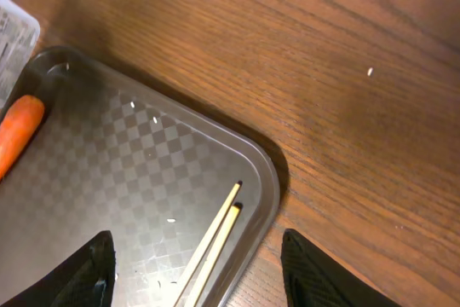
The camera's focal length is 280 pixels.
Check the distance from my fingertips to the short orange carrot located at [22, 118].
27.0 cm.
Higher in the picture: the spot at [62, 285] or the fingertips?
The fingertips.
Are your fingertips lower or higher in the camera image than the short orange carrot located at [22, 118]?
Lower.
